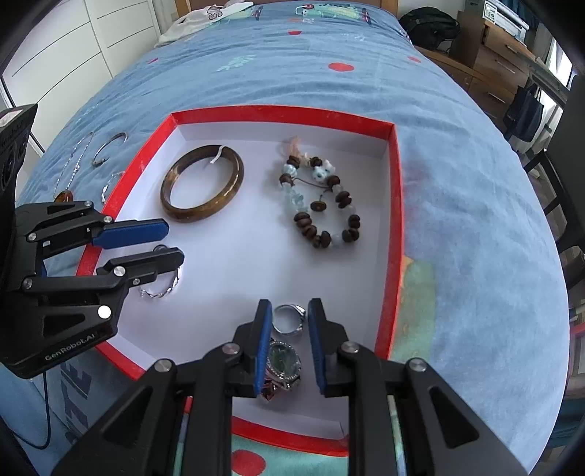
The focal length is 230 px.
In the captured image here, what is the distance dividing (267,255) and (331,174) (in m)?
0.073

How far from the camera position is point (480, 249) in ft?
0.389

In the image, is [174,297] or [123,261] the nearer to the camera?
[123,261]

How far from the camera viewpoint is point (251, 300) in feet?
0.424

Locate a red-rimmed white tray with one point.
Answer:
(397,205)

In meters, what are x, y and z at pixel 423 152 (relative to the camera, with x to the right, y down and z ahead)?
(0.120, -0.084, 0.162)

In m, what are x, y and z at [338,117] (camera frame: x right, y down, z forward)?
(0.037, -0.096, 0.144)

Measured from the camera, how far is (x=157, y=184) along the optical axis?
17.6 centimetres

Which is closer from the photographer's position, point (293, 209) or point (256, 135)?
point (293, 209)

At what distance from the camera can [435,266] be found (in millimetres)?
119

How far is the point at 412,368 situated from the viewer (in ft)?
0.204

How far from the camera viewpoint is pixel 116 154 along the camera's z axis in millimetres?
206

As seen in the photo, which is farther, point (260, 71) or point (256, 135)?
point (260, 71)

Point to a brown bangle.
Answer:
(202, 189)

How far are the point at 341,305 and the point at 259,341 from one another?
0.192ft

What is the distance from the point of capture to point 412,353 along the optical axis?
10.2cm

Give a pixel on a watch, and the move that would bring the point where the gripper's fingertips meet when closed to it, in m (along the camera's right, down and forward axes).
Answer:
(283,366), offset (-0.004, 0.026, -0.023)

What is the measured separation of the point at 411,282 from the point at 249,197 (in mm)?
124

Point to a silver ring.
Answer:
(289,319)

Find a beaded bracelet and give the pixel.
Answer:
[322, 205]

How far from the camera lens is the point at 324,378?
0.068 metres

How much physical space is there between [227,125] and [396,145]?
0.141 m

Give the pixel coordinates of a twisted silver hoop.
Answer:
[161, 289]
